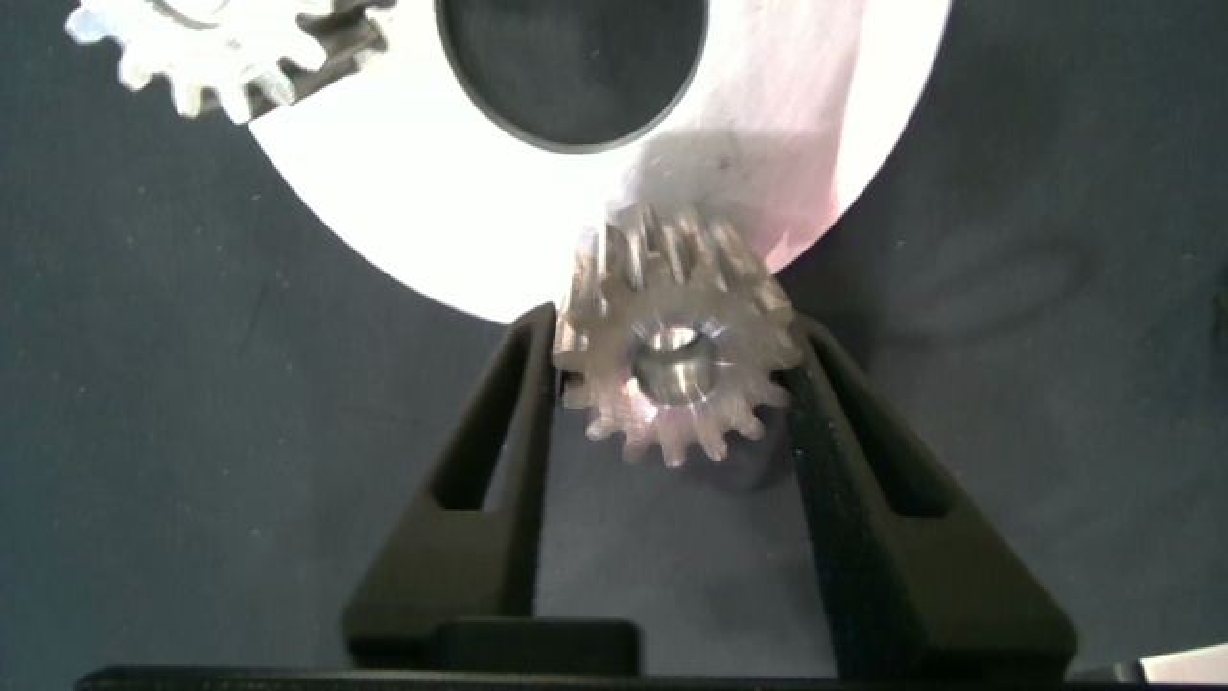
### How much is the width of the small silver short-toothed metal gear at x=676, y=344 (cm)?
Around 3.7 cm across.

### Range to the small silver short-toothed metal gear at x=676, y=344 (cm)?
Depth: 11.1 cm.

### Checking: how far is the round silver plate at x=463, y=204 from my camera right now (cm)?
Looks like 13.9 cm.

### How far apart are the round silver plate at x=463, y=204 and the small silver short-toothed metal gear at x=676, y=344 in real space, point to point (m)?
Around 0.061 m, point to point.

